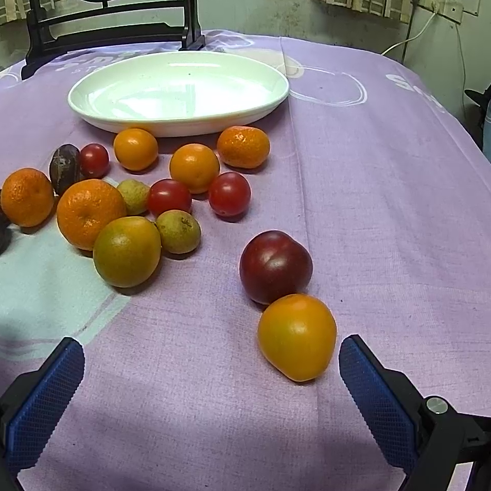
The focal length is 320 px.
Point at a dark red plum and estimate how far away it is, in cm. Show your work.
Position in the image: (276, 266)
Opposite edges: (240, 278), (308, 252)
Span in pixels = sqrt((308 - 240)^2 + (278 - 252)^2) = 73 px
Physical span: about 3.8 cm
Distance from the camera = focal length * physical span / span in pixels = 320 * 3.8 / 73 = 16.7 cm
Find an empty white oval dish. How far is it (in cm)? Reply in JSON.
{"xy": [178, 92], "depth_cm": 36.0}
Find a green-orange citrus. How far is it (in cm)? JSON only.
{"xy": [127, 250], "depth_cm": 16.2}
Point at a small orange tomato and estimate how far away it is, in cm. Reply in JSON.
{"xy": [297, 337], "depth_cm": 13.1}
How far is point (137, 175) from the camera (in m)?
0.255
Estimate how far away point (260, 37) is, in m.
0.544
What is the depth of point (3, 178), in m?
0.258
